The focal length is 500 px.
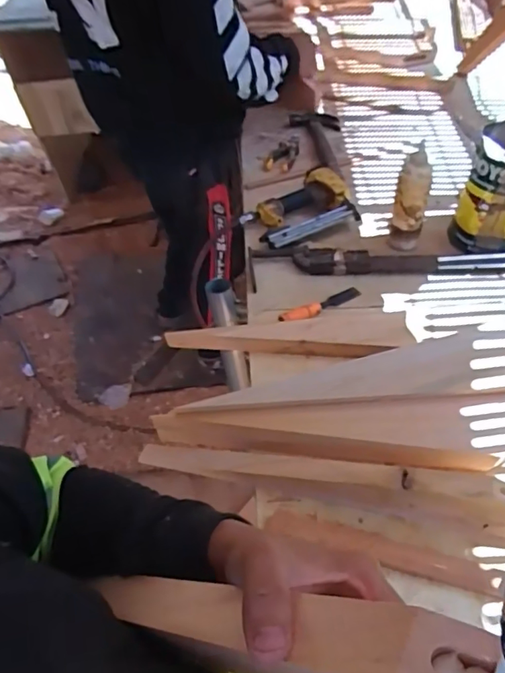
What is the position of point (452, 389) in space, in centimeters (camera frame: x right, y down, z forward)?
(29.9, 8.4, 70.5)

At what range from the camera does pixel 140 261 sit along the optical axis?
2.25 meters

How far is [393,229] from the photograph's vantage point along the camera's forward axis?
41.40 inches

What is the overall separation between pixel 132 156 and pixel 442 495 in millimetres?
1121

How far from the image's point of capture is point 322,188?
113.7 centimetres

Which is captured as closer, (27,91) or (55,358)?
(55,358)

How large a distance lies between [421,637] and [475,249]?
1.00m

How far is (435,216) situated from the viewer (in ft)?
3.85

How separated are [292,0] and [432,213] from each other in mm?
1129

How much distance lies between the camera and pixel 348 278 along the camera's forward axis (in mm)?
1007

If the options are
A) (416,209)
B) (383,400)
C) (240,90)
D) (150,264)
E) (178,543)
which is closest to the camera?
(178,543)

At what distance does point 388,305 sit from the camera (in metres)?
0.96

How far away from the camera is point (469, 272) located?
1002mm

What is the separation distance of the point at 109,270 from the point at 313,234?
1.36 m

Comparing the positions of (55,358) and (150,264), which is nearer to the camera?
(55,358)

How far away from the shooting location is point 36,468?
41.7 cm

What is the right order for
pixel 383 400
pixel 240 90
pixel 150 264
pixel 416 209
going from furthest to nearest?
pixel 150 264, pixel 240 90, pixel 416 209, pixel 383 400

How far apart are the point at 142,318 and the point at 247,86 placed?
1102 millimetres

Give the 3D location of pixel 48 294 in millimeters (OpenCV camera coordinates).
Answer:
(-790, -119, 2217)

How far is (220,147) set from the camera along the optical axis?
4.300 feet

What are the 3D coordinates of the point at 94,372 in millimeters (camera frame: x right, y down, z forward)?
(-555, 164, 1916)

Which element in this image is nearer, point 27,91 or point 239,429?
point 239,429

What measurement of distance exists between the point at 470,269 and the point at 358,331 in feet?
1.05
